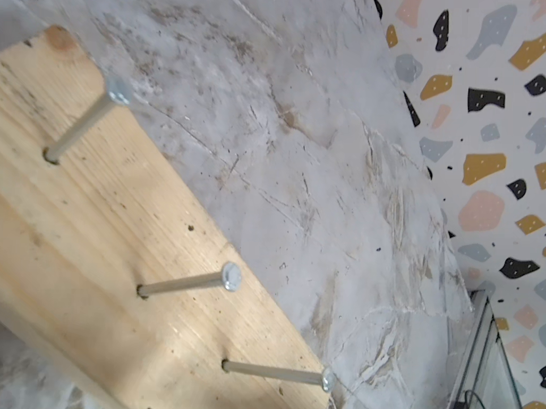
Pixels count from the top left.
When you look at this picture and think about how far things are from the camera, which would you say is nearer, the point at <163, 116> or the pale wooden plank @ <56, 223>? Answer: pale wooden plank @ <56, 223>
I'm trying to figure out if the point at <8, 203> or the point at <429, 385> is closer to the camera. Which? Answer: point at <8, 203>
Let me know the depth of the point at <418, 314>. Give it in centimeters. Answer: 39.5
Does the camera see the point at <257, 68> at a greater distance than the point at <203, 67>? Reply YES or NO. Answer: YES
